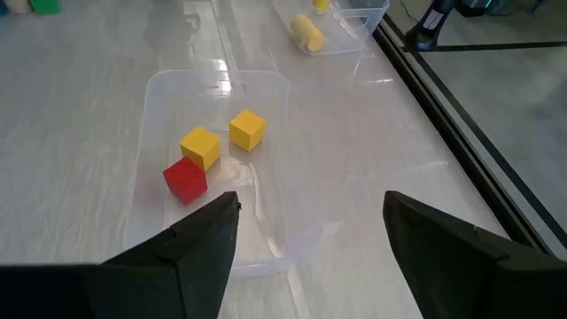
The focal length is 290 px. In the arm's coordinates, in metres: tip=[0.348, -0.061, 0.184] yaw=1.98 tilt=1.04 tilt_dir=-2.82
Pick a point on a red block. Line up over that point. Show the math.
Red block: at (184, 180)
Going straight down, the gripper lands at: (265, 310)
Offset right in the image: about -0.084 m
Offset up in the image: about 0.101 m
Image right, in the arm's axes = (cos(yaw), sin(yaw)) = (cos(1.98), sin(1.98)) = (-0.398, 0.917)
Image up, in the arm's axes = (-sin(yaw), cos(yaw)) = (-0.917, -0.398)
Move = offset right * image right + offset up * image up = -0.084 * (-0.398, 0.917) + 0.101 * (-0.917, -0.398) = (-0.059, -0.117) m
Target = tip + move = (0.348, -0.061) + (-0.059, -0.117) = (0.289, -0.178) m
Distance to move = sqrt((-0.059)^2 + (-0.117)^2) = 0.131 m
Lined up to begin with (within 0.02 m)? 0.131 >= 0.02, so no
